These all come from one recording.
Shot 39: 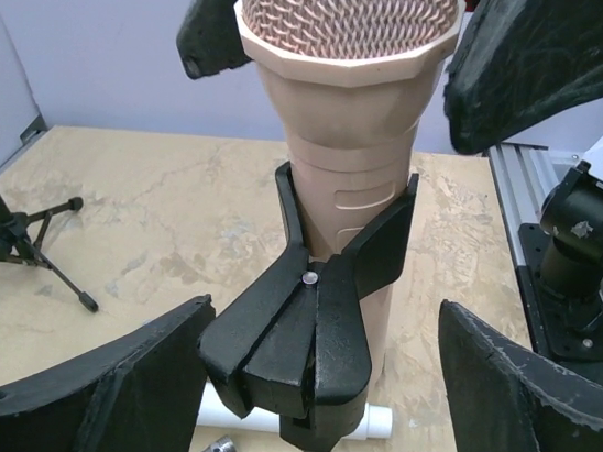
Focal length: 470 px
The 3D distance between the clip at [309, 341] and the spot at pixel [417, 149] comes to 0.693 m.
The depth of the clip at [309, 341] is 0.109 m.
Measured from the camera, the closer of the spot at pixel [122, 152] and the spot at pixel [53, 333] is the spot at pixel [53, 333].
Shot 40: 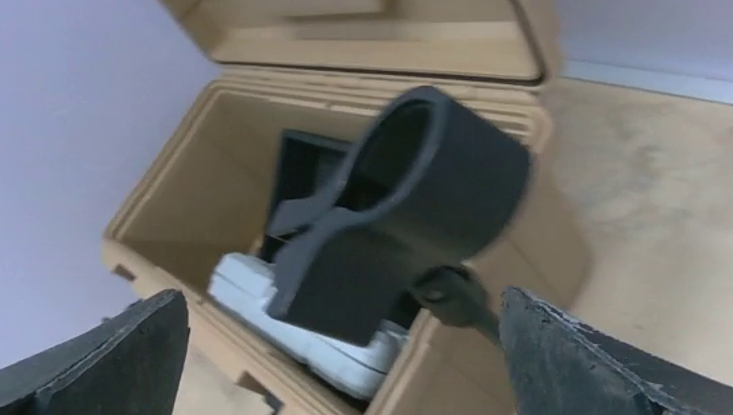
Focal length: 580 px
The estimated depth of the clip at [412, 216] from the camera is 0.180 m.
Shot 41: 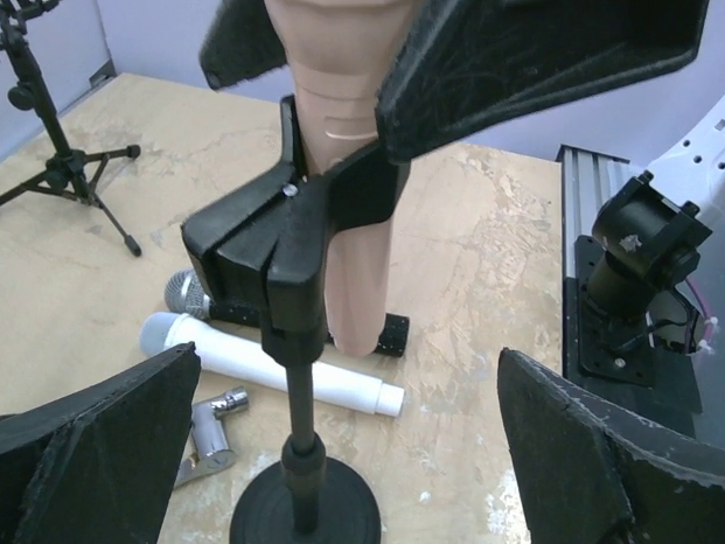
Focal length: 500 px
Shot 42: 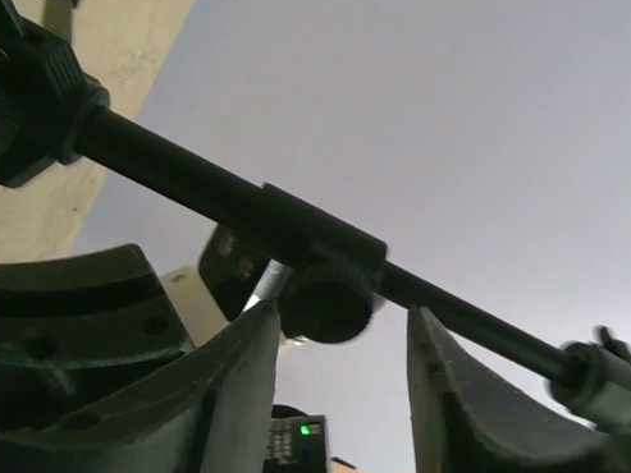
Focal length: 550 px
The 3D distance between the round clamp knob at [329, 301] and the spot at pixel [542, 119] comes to 0.502 m.
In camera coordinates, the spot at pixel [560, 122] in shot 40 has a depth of 0.574 m.
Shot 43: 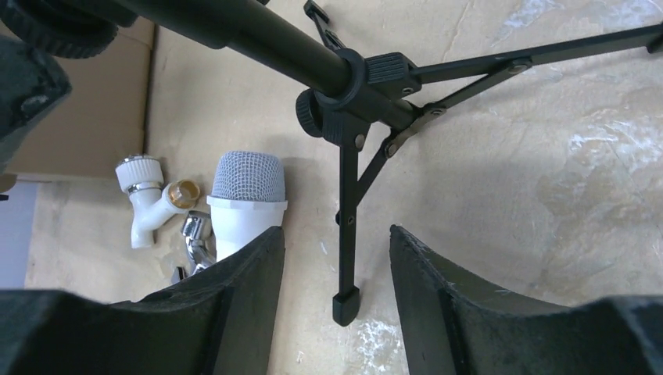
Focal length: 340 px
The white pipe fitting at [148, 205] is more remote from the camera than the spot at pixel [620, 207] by 0.183 m.
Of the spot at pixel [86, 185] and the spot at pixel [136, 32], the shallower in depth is the spot at pixel [136, 32].
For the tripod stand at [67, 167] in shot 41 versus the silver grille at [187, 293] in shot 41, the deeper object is the tripod stand.
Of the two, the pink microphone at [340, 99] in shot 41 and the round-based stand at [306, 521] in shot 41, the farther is the round-based stand.
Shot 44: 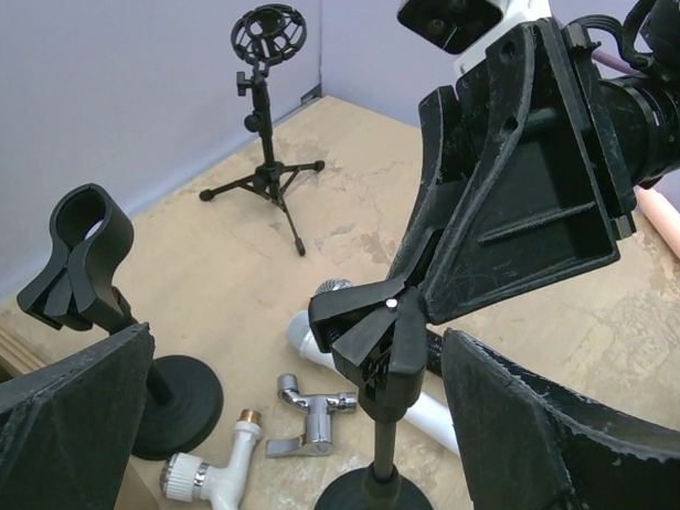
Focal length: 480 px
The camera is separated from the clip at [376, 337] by 0.171 m.
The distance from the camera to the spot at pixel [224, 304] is 0.571 m.
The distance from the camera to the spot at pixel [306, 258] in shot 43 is 0.219 m.
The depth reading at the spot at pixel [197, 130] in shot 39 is 0.805 m.
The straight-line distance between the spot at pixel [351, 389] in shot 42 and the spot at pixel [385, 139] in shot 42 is 0.278 m.
